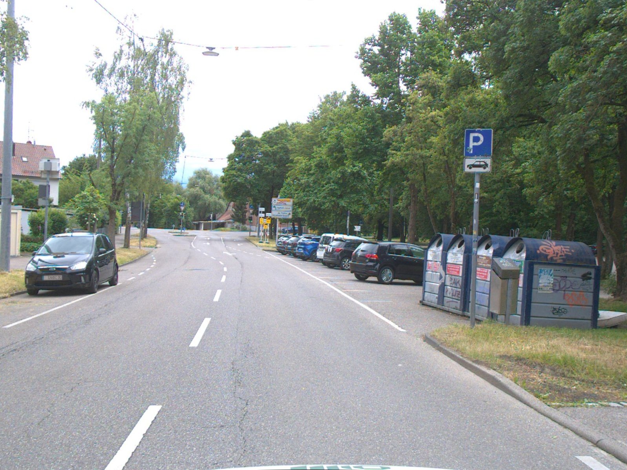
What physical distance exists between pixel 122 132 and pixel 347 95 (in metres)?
13.1

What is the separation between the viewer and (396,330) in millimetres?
10523

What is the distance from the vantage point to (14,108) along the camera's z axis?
1993 cm

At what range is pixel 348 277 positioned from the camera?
2450 centimetres

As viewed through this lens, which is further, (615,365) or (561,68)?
(561,68)

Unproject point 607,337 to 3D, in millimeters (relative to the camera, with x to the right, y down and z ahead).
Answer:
(4162, 1376, 9001)

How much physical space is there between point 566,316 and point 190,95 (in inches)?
1354

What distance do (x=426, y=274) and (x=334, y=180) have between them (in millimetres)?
35826

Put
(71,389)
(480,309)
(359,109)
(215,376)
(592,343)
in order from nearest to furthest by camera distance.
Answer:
(71,389) → (215,376) → (592,343) → (480,309) → (359,109)

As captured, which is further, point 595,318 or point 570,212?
point 570,212

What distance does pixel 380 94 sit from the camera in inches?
1353

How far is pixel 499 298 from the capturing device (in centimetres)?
1028

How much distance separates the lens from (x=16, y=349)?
8658 mm

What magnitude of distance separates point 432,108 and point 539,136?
564 centimetres

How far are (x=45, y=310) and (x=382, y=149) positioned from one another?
23.2 metres

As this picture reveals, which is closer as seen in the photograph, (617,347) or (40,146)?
(617,347)

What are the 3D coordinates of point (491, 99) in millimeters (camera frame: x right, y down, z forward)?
(5524, -4005, 19630)

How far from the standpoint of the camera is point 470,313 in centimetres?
1322

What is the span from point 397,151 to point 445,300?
68.7 feet

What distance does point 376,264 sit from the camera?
21.9 meters

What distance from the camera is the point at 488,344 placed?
8211mm

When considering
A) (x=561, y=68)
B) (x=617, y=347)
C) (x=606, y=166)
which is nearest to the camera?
(x=617, y=347)

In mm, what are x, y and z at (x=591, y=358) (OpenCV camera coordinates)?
(3143, 1330, 7180)
